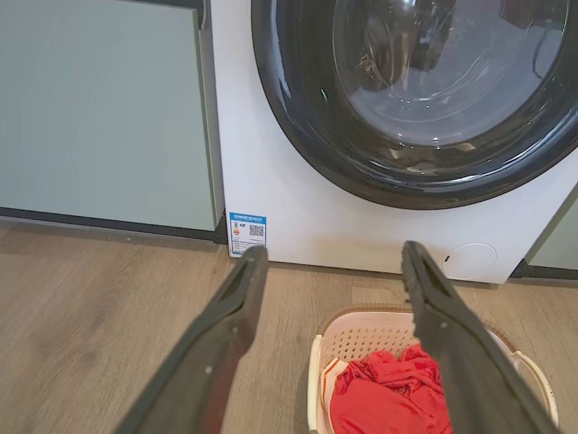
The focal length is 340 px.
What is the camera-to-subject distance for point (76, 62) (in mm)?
505

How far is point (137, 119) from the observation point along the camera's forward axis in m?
0.553

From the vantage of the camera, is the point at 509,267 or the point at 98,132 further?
the point at 509,267

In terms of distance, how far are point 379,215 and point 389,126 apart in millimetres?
170

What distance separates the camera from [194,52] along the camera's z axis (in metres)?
0.471

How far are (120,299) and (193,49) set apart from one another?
1.539 ft

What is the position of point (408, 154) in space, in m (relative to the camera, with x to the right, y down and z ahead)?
(0.184, -0.096, 0.498)

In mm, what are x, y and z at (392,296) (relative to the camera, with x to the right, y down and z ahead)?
(218, 169, 696)

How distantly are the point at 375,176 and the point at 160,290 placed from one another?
1.537 ft

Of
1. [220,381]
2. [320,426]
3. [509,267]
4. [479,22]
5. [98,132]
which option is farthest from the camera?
[509,267]

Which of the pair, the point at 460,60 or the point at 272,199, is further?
the point at 272,199

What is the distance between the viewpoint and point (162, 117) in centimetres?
54.5

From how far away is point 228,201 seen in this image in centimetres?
62.5

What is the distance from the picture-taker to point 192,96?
1.686 feet

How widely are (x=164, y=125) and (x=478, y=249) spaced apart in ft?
1.999

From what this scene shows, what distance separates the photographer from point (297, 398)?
53.6 centimetres

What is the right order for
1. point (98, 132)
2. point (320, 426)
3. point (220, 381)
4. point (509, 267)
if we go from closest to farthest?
point (220, 381), point (320, 426), point (98, 132), point (509, 267)

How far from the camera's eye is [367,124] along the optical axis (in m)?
0.495

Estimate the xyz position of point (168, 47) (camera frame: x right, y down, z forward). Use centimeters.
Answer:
(-15.9, -22.5, 47.2)

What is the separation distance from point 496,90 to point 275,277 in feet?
1.733

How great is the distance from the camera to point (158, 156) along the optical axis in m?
0.594

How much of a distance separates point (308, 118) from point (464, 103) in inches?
9.24

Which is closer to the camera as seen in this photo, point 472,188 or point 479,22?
point 479,22
